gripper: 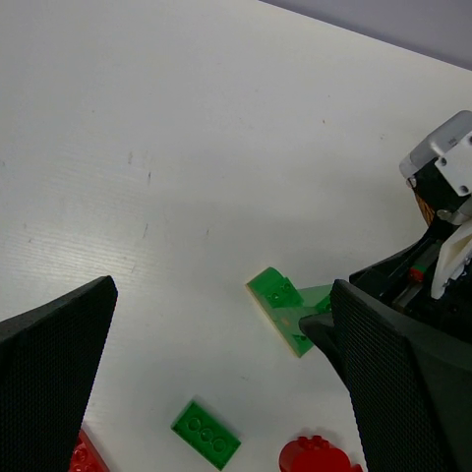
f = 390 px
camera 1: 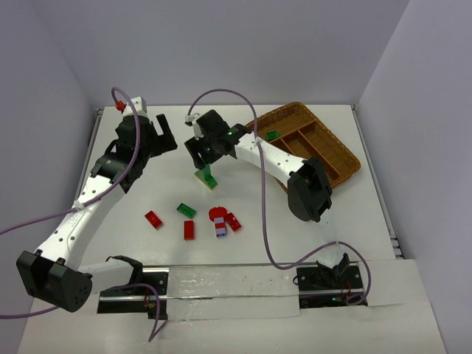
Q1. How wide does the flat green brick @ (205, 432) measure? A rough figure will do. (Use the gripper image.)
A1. Approximately 3 centimeters

